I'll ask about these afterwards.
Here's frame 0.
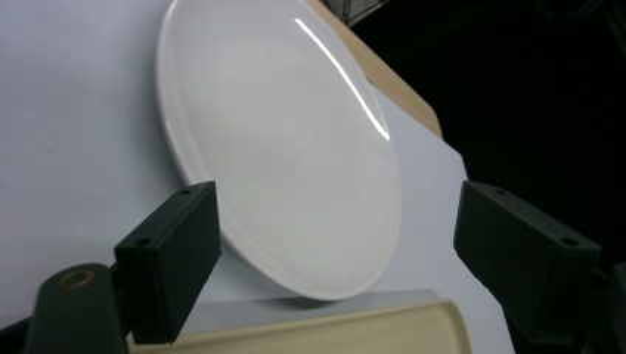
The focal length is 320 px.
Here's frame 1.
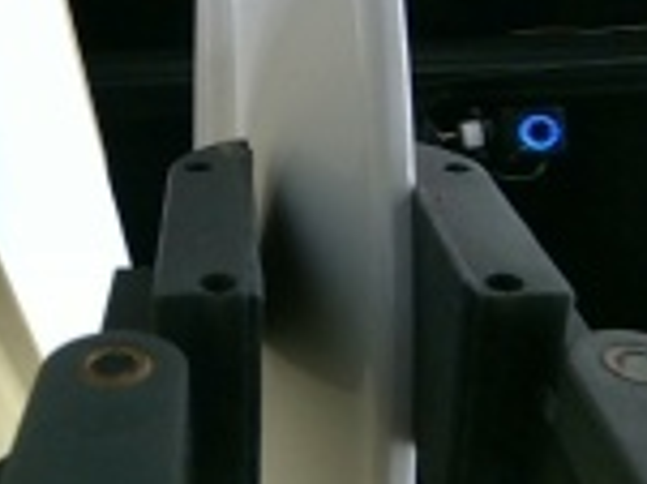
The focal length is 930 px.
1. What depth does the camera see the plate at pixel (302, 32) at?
Estimated at 12.1 cm.
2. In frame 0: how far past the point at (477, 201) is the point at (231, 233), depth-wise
4.7 cm.
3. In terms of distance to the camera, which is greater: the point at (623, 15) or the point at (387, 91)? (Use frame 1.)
The point at (623, 15) sits farther back.
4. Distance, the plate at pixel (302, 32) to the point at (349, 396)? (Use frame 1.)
~5.0 cm
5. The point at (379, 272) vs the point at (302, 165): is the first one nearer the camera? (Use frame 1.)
yes
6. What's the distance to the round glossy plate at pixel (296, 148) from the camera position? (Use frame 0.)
20.6 cm, roughly.
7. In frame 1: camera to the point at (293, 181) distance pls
About 12.3 cm.
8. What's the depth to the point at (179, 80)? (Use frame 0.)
About 15.0 cm from the camera.
